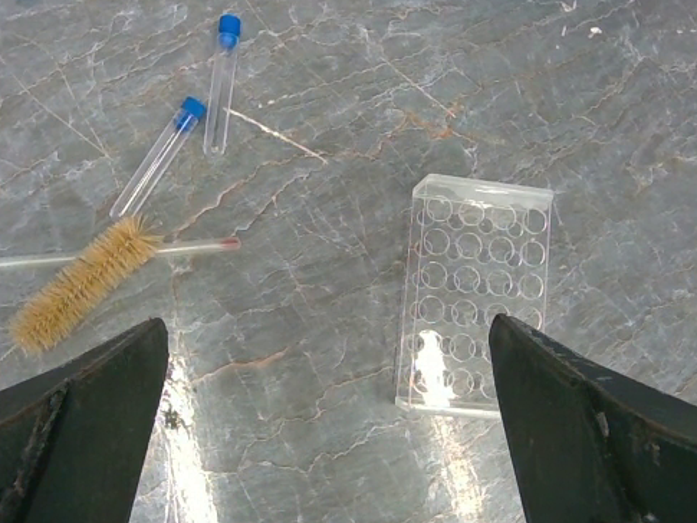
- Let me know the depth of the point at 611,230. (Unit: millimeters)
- 368 millimeters, roughly.
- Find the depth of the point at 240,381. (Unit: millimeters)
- The camera is 320 millimeters from the point at 240,381.
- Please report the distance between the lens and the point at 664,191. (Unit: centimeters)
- 37.8 centimeters.
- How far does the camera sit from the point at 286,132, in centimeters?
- About 34.3 centimeters from the camera.
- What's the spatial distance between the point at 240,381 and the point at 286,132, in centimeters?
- About 15.0 centimeters apart.
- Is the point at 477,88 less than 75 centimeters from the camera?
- Yes.
